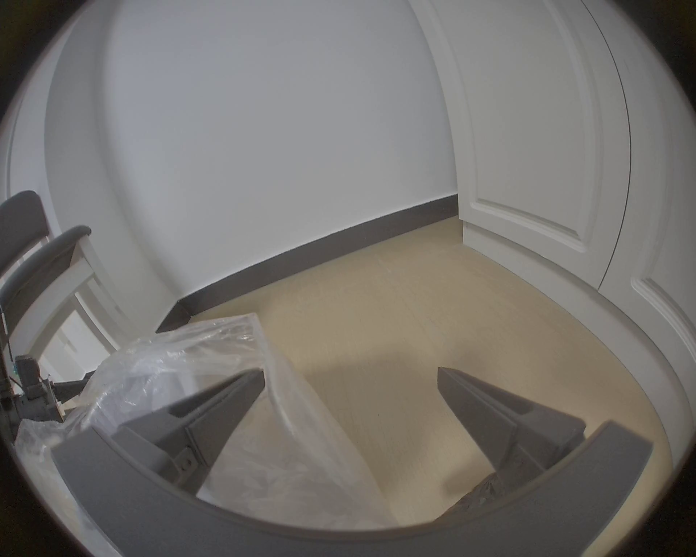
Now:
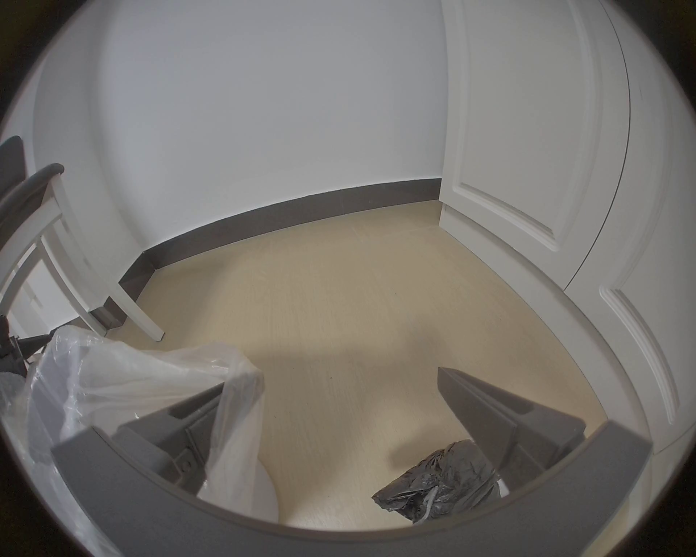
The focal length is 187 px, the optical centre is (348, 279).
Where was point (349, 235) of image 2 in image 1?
[376, 267]
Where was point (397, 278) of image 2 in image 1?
[431, 305]
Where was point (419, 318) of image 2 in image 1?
[458, 344]
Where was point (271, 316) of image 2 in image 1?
[312, 357]
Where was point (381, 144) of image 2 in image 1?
[393, 173]
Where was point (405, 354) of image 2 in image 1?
hidden
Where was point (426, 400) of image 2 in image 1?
hidden
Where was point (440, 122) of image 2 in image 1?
[444, 140]
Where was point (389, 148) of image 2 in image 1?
[401, 176]
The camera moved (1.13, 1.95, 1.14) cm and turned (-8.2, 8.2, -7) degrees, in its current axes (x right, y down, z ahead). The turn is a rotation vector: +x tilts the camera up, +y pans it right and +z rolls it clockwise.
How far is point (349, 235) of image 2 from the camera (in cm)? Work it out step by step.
In image 1: (376, 267)
Lens distortion: small
Corrected for the turn = (376, 267) rotated by (8.2, -8.2, 7) degrees = (352, 242)
Disparity in y = 242 - 235 = 7 px, too small to triangulate
Depth by eye ≈ 55.0 cm
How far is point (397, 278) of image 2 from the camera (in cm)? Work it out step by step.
In image 1: (431, 305)
Lens distortion: small
Corrected for the turn = (431, 305) rotated by (8.2, -8.2, 7) degrees = (398, 285)
Disparity in y = 285 - 278 = 7 px, too small to triangulate
Depth by eye ≈ 39.9 cm
